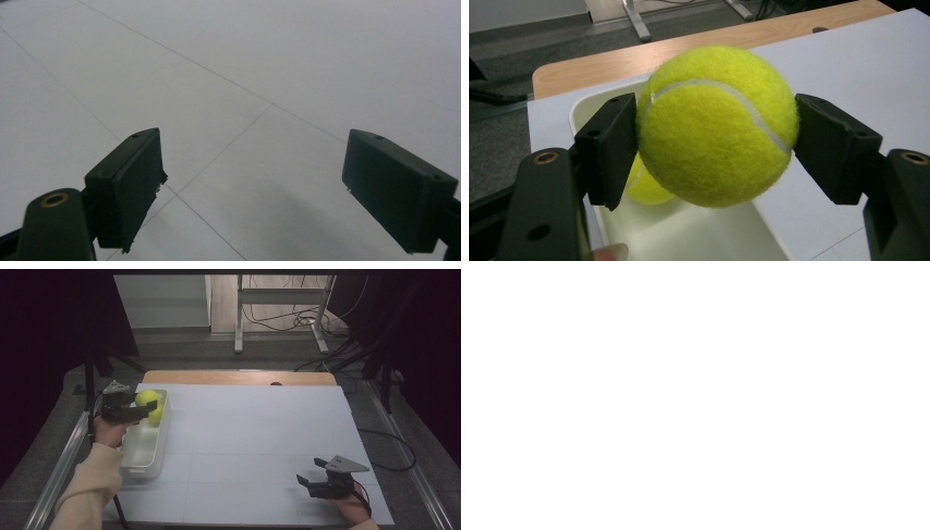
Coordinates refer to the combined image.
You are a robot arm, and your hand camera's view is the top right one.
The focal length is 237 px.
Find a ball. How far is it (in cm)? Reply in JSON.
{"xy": [716, 125], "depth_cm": 8.5}
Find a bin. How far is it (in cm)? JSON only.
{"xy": [686, 233], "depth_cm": 22.8}
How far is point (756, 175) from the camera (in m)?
0.09
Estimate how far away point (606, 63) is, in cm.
39.9
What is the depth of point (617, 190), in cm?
8.4
